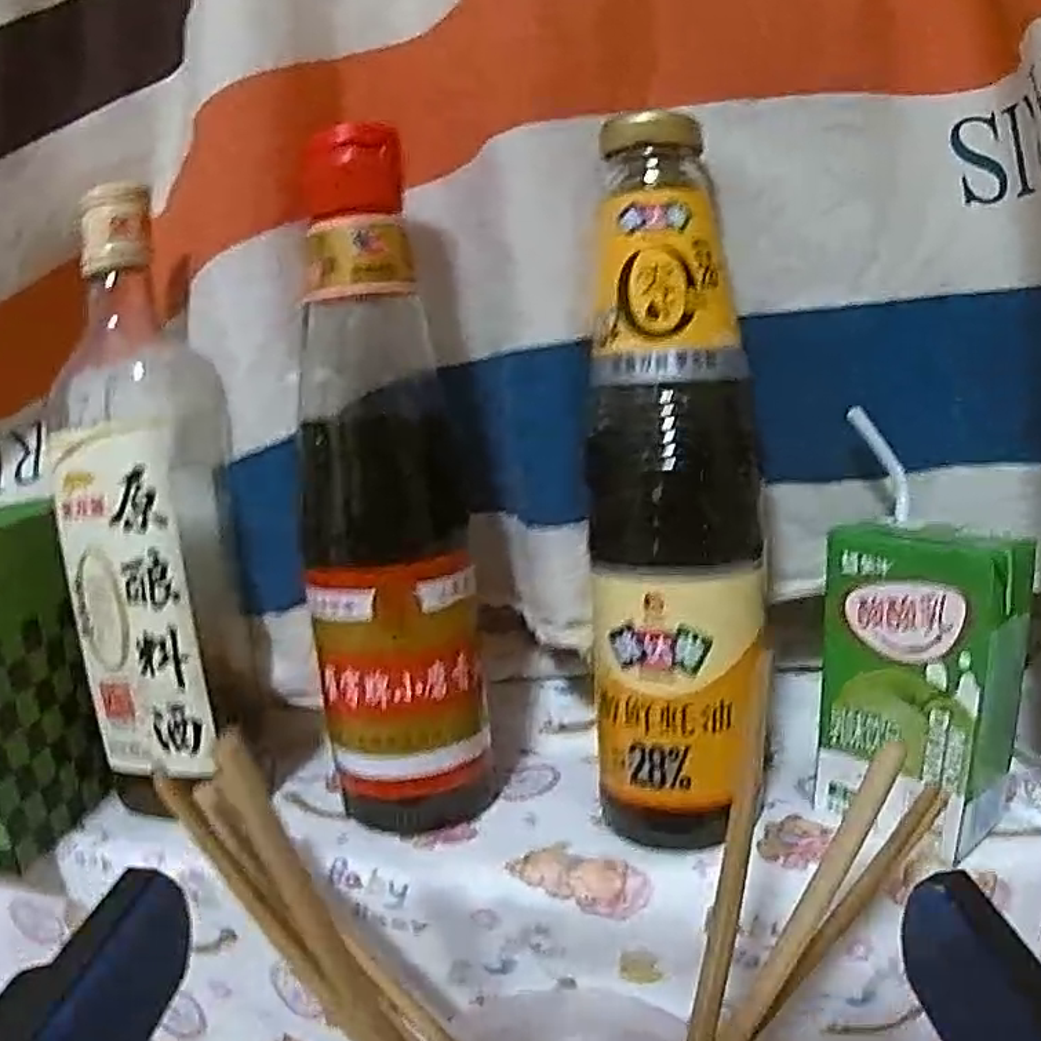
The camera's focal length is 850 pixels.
- Is the red-capped dark sauce bottle at column 389, row 574's width bigger than 7 centimeters? Answer yes or no.
- no
